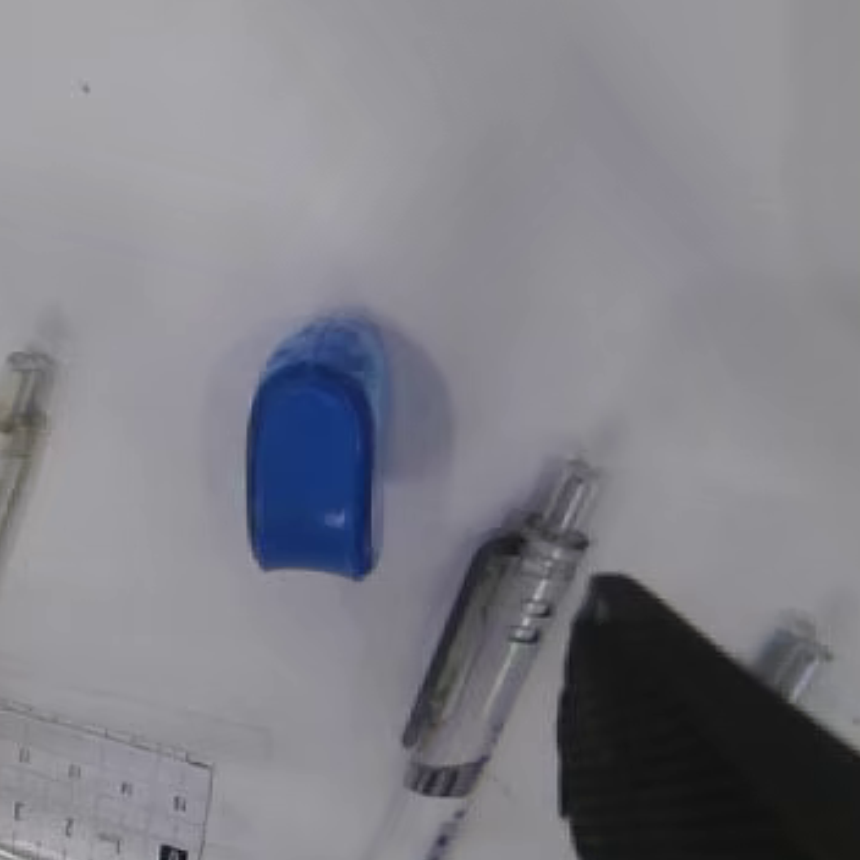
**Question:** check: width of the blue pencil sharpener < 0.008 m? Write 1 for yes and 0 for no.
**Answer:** 0

